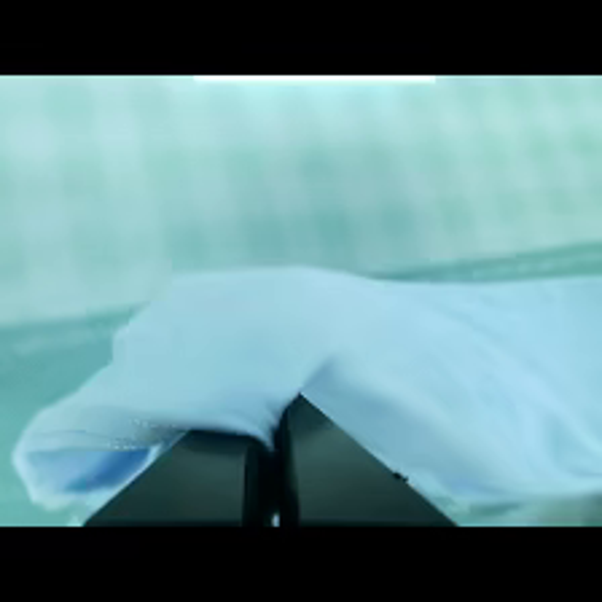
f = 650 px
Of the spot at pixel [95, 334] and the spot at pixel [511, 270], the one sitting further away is the spot at pixel [511, 270].
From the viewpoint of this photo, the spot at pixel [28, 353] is 0.496 m away.
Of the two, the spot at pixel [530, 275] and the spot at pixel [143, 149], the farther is the spot at pixel [530, 275].
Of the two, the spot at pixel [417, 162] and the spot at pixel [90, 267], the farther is the spot at pixel [417, 162].
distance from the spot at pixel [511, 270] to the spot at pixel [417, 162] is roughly 0.156 m
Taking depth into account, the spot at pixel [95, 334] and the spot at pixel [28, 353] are 0.053 m apart.
